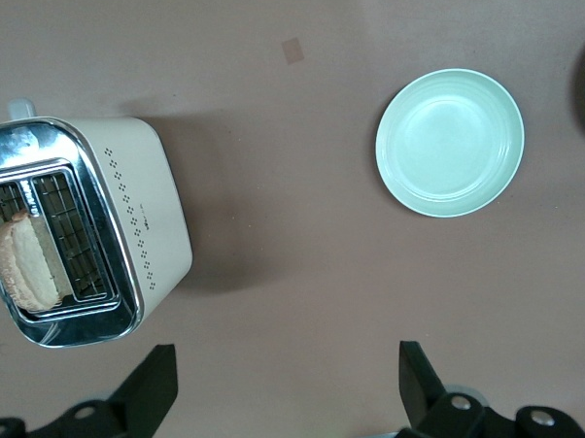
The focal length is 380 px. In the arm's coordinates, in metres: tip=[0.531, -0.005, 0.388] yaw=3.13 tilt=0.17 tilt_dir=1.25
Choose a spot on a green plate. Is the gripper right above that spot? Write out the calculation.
Green plate: pixel (450, 139)
Going straight down, the gripper lands at: (321, 184)
Error right in the image ≈ 0.180 m
Error up in the image ≈ 0.063 m
Image right, in the arm's axes = (cos(yaw), sin(yaw)) = (cos(3.13), sin(3.13)) = (-1.000, 0.012)
Image up, in the arm's axes = (-sin(yaw), cos(yaw)) = (-0.012, -1.000)
Move = error right × image right + error up × image up = 0.180 × (-1.000, 0.012) + 0.063 × (-0.012, -1.000) = (-0.181, -0.061) m
New position = tip + move = (0.531, -0.005) + (-0.181, -0.061) = (0.350, -0.066) m
Distance to move = √((-0.181)² + (-0.061)²) = 0.191 m
Lined up (within 0.02 m)? 0.191 ≥ 0.02, so no
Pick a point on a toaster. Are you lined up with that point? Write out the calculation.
Toaster: pixel (95, 176)
Going straight down, the gripper lands at: (321, 184)
Error right in the image ≈ -0.221 m
Error up in the image ≈ 0.043 m
Image right, in the arm's axes = (cos(yaw), sin(yaw)) = (cos(3.13), sin(3.13)) = (-1.000, 0.012)
Image up, in the arm's axes = (-sin(yaw), cos(yaw)) = (-0.012, -1.000)
Move = error right × image right + error up × image up = -0.221 × (-1.000, 0.012) + 0.043 × (-0.012, -1.000) = (0.220, -0.046) m
New position = tip + move = (0.531, -0.005) + (0.220, -0.046) = (0.751, -0.051) m
Distance to move = √(0.220² + (-0.046)²) = 0.225 m
Lined up (within 0.02 m)? 0.225 ≥ 0.02, so no
